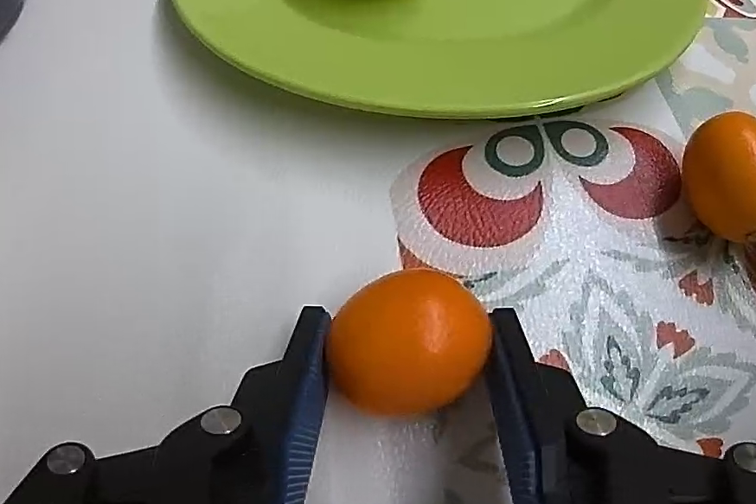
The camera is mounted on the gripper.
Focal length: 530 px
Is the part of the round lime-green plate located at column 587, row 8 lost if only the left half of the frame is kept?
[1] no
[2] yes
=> [2]
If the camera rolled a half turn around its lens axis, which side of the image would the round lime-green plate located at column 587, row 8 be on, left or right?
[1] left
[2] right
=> [1]
